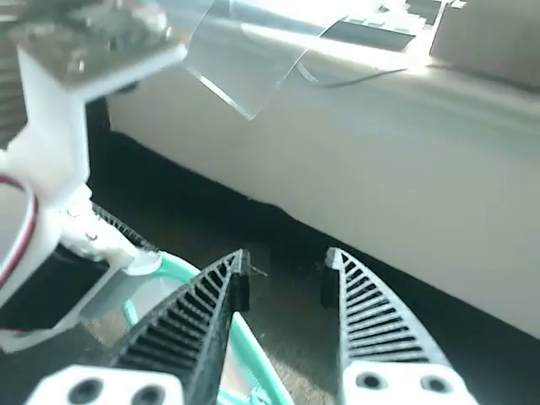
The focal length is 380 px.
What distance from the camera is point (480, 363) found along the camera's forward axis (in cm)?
42.8

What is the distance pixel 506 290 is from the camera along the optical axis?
16.82 inches

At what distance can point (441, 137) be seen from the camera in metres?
0.38

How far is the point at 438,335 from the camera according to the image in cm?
45.4

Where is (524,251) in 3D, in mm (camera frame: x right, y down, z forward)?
(265, 56, 394)

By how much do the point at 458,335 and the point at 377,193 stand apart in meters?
0.19

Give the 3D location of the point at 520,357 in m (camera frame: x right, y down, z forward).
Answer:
(0.289, 0.182, 0.433)

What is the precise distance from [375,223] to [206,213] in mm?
275

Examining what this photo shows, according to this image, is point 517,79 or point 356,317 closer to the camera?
point 356,317

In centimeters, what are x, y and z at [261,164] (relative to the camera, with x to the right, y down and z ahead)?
(-0.5, -4.5, 53.7)

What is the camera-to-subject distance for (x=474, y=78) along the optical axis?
32.2 cm

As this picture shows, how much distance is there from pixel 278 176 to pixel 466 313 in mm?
294

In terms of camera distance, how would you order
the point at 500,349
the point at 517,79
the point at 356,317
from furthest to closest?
1. the point at 500,349
2. the point at 517,79
3. the point at 356,317

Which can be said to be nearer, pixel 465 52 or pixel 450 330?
pixel 465 52

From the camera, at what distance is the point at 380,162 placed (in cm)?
43.2

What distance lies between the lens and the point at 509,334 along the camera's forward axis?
1.500 feet

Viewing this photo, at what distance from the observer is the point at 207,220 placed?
610 mm

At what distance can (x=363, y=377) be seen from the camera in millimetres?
77

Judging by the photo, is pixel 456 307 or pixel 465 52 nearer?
pixel 465 52

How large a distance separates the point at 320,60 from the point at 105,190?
1.489ft

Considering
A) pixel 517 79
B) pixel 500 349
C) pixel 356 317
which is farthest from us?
pixel 500 349

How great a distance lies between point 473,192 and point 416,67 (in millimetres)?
147

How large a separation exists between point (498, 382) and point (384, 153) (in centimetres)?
27.4
